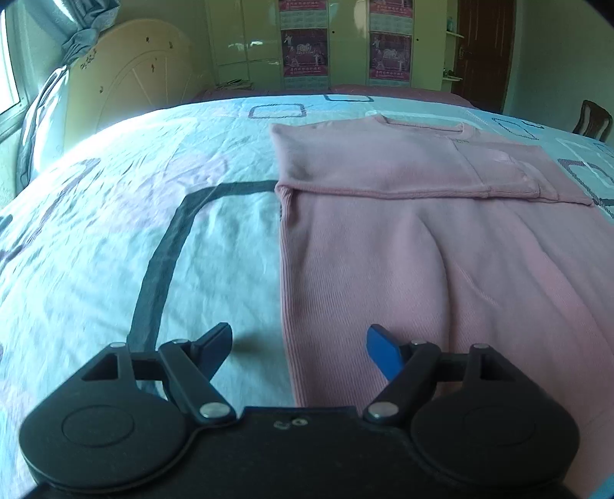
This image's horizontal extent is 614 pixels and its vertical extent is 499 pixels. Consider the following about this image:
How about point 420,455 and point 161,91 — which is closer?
point 420,455

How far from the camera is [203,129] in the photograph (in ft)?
1.442

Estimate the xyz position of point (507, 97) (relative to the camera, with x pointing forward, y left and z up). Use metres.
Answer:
(2.489, -2.652, 2.096)

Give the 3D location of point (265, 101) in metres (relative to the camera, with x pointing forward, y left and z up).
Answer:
(0.569, 0.079, 0.359)

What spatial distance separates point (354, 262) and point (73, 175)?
0.464m

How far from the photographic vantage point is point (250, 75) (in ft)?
7.049

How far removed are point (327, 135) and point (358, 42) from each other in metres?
2.349

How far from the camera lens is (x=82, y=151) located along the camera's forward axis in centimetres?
43.4

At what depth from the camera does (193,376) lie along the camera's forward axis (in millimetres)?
74

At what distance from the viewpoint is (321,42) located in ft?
6.326

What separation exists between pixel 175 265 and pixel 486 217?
0.964 feet

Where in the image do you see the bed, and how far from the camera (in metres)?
(114, 215), 0.263 metres

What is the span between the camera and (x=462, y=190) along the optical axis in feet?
0.891

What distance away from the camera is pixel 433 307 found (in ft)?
0.540

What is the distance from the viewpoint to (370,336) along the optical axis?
0.459 ft

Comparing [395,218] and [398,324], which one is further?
[395,218]

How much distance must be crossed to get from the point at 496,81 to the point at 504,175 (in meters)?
3.633

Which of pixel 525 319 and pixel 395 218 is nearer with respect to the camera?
pixel 525 319
